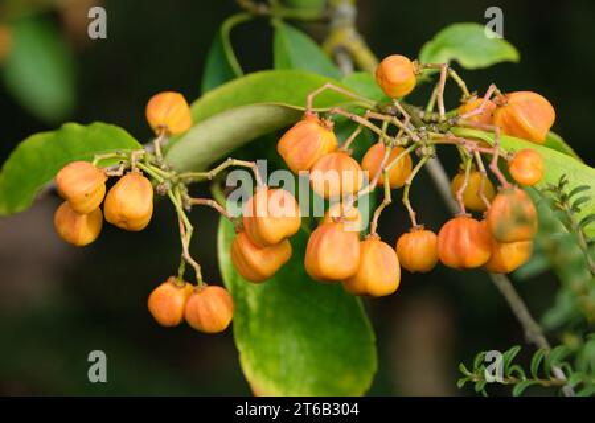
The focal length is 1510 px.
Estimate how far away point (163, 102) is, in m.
0.32
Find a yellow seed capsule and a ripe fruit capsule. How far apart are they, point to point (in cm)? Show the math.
Yellow seed capsule: pixel (374, 270), depth ≈ 27.6 cm
Ripe fruit capsule: pixel (524, 115), depth ≈ 28.3 cm
Offset in the image plane ≈ 4.0 cm
Depth offset = 28.3 - 27.6 = 0.7 cm
Distance = √(offset in the image plane² + depth offset²) = √(4.0² + 0.7²) = 4.1 cm
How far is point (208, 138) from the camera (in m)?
0.31
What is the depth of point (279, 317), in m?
0.33
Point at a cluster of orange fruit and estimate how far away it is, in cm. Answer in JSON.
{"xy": [90, 198], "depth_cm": 28.4}
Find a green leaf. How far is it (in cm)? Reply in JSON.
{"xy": [246, 114], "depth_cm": 30.6}
